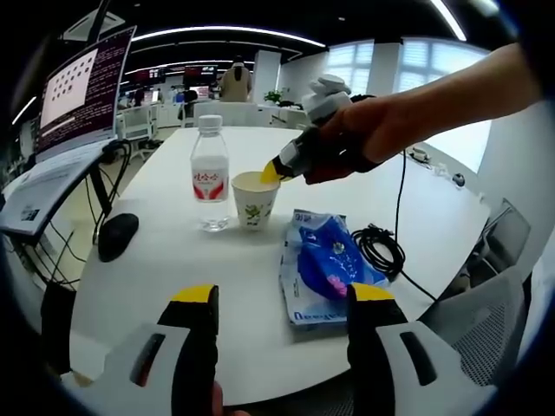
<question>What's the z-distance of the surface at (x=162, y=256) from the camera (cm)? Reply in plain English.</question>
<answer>From where the picture was taken, the surface at (x=162, y=256) is about 21.5 cm away.</answer>
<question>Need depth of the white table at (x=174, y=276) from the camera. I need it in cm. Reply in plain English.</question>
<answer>The camera is separated from the white table at (x=174, y=276) by 19.6 cm.</answer>
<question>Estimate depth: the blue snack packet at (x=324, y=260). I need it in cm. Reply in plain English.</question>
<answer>The range from the camera to the blue snack packet at (x=324, y=260) is 22.5 cm.</answer>
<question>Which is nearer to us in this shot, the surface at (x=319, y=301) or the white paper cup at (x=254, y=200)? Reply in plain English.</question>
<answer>Comparing how far the surface at (x=319, y=301) and the white paper cup at (x=254, y=200) are from the camera, the nearer is the surface at (x=319, y=301).</answer>
